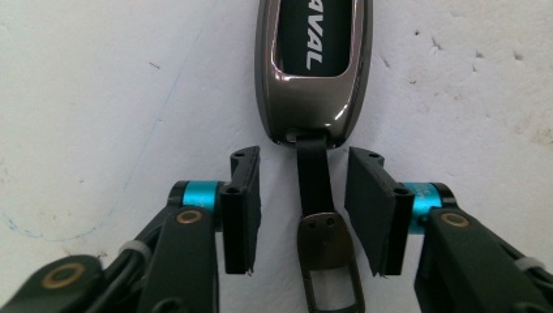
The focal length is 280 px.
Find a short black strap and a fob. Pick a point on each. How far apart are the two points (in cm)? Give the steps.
Short black strap: at (316, 189), depth ≈ 8.9 cm
Fob: at (313, 35), depth ≈ 9.7 cm
Gap across the image ≈ 5.2 cm
Depth gap = 9.7 − 8.9 = 0.8 cm
Distance = √(gap across the image² + depth gap²) = √(5.2² + 0.8²) = 5.3 cm
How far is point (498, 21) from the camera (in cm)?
10.8
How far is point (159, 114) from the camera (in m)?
0.119
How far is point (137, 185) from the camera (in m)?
0.118
